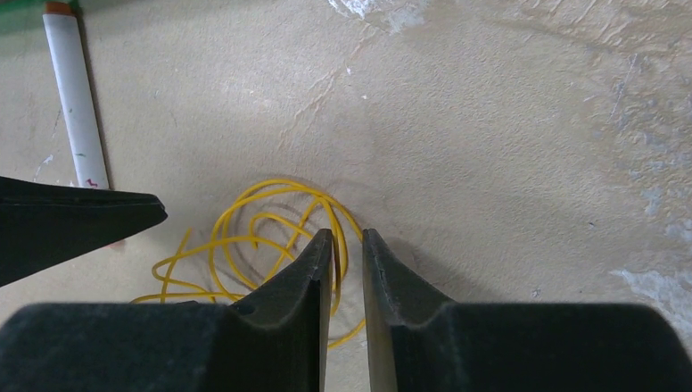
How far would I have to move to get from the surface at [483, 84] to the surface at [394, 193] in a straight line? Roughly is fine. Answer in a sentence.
The distance is about 5 cm.
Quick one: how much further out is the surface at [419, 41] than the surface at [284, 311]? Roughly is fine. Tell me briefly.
by 7 cm
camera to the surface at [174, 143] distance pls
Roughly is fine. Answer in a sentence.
I'd estimate 19 cm.
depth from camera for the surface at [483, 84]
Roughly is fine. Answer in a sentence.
It's roughly 14 cm from the lens.
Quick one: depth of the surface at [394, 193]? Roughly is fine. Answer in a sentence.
It's about 16 cm away.
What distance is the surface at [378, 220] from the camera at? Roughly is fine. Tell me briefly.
Maybe 16 cm.
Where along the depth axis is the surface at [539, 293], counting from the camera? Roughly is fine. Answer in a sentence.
It's roughly 14 cm from the lens.
